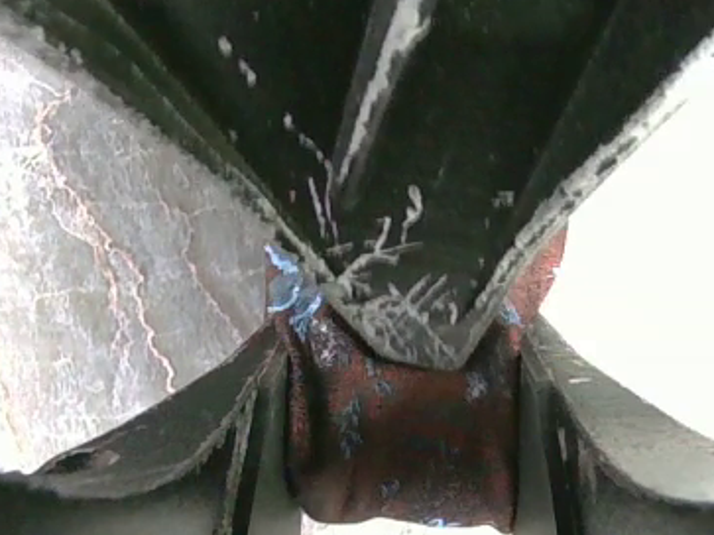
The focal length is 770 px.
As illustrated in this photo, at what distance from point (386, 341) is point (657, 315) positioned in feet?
0.261

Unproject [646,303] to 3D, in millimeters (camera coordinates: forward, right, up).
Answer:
(157, 60, -8)

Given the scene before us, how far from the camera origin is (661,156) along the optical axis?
149mm

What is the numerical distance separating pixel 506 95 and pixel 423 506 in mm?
68

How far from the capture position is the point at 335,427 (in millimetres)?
114

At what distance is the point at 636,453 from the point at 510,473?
0.137ft

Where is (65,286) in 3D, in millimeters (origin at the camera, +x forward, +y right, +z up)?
(162, -59, -4)

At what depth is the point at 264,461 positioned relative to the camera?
3.76 inches

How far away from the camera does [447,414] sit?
114mm

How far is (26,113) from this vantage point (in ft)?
0.501

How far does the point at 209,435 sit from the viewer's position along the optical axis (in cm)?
8.6

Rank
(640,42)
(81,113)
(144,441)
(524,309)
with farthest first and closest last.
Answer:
(81,113)
(524,309)
(144,441)
(640,42)

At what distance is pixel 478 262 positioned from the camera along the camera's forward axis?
9.1cm

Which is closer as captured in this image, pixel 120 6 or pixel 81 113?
pixel 120 6

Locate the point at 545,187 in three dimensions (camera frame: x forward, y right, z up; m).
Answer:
(0.080, 0.020, 0.008)

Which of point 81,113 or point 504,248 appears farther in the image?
point 81,113

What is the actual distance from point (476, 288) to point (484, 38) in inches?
1.42

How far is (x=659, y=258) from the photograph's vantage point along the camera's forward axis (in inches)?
6.07

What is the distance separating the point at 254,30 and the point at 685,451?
5.8 centimetres

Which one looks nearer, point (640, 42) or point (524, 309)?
point (640, 42)

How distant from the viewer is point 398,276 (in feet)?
0.308

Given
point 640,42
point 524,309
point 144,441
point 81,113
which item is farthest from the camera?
point 81,113
